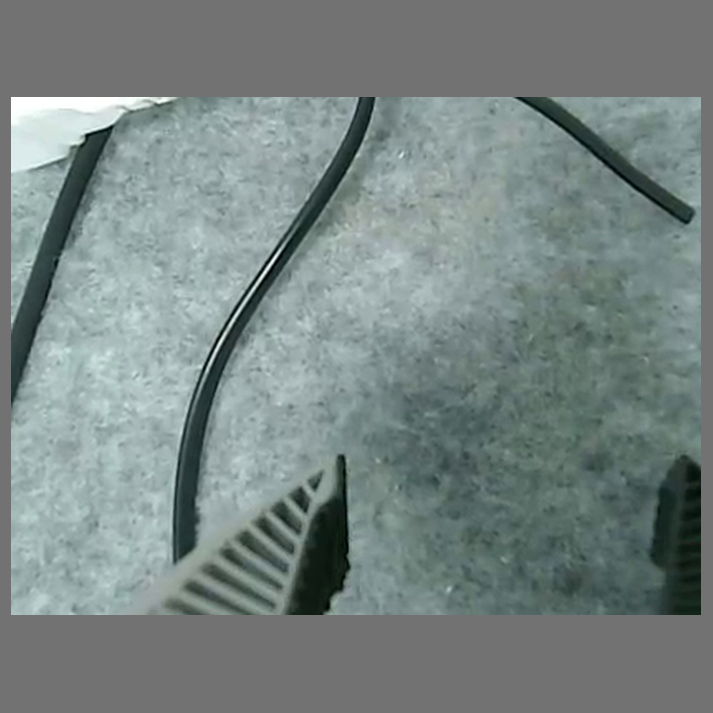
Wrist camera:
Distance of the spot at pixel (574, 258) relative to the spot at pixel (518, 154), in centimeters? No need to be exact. 3cm.
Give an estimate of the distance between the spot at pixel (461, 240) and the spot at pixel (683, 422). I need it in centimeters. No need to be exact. 6cm.
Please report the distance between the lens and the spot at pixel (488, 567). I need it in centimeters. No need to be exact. 16cm.
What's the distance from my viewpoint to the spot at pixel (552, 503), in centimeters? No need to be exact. 16cm.
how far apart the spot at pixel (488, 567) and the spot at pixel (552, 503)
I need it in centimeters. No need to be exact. 2cm.
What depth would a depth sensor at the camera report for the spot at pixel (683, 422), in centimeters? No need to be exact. 15cm.
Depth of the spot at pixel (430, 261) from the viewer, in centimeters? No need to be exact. 18cm.
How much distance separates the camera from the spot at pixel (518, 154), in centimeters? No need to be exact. 18cm.
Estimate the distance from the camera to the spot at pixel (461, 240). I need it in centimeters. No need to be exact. 17cm.
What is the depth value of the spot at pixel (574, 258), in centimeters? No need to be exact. 17cm.
